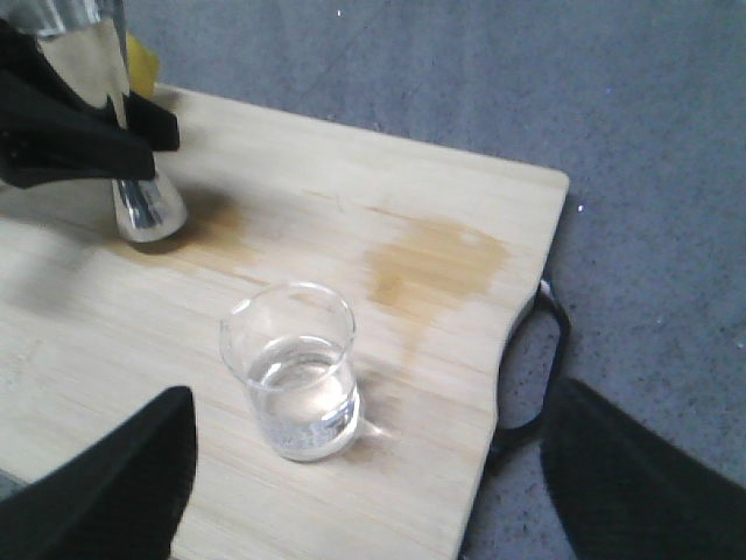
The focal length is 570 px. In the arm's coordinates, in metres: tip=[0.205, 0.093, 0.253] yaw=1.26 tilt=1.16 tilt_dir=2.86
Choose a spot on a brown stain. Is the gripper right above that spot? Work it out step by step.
Brown stain: at (444, 263)
Spot straight below the gripper: below the image
Offset right in the image ≈ 0.031 m
Offset up in the image ≈ 0.160 m
Image right, in the arm's axes = (cos(yaw), sin(yaw)) = (cos(1.26), sin(1.26)) = (0.306, 0.952)
Image up, in the arm's axes = (-sin(yaw), cos(yaw)) = (-0.952, 0.306)
Move = offset right × image right + offset up × image up = 0.031 × (0.306, 0.952) + 0.160 × (-0.952, 0.306) = (-0.143, 0.078) m
Target = tip + move = (0.205, 0.093) + (-0.143, 0.078) = (0.062, 0.171) m
Length of the move = √((-0.143)² + 0.078²) = 0.163 m
Lined up (within 0.02 m)? 0.163 ≥ 0.02, so no
